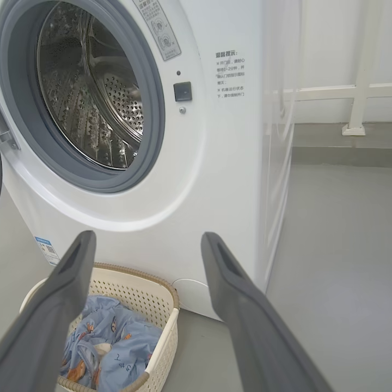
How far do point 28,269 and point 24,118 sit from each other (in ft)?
1.69

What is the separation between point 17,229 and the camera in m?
0.96

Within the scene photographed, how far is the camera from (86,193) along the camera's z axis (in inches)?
20.36

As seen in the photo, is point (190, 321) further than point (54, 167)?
Yes

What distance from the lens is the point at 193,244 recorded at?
45.5 centimetres

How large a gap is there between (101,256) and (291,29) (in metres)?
0.55

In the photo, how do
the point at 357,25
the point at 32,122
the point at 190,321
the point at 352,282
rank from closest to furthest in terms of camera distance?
1. the point at 32,122
2. the point at 190,321
3. the point at 352,282
4. the point at 357,25

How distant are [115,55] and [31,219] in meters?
0.49

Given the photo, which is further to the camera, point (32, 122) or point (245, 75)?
point (32, 122)

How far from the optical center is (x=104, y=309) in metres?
0.54

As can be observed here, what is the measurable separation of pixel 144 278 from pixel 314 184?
73.7cm

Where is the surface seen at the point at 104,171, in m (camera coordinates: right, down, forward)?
(-0.186, -0.051, 0.526)

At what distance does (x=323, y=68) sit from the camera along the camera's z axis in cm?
114.3

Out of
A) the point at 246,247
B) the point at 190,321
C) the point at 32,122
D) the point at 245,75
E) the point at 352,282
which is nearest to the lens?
the point at 245,75

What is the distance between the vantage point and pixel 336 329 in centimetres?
55.0

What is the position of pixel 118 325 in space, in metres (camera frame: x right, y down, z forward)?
(-0.159, 0.270, 0.517)

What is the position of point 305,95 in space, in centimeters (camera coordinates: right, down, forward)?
(41.2, -38.9, 116.5)

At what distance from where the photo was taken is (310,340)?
53.1 centimetres

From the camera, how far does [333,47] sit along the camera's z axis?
1.10 metres

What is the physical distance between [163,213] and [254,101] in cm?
22.3

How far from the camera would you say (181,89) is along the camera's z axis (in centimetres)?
34.7

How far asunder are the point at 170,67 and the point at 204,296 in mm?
400

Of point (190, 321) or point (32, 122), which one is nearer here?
point (32, 122)
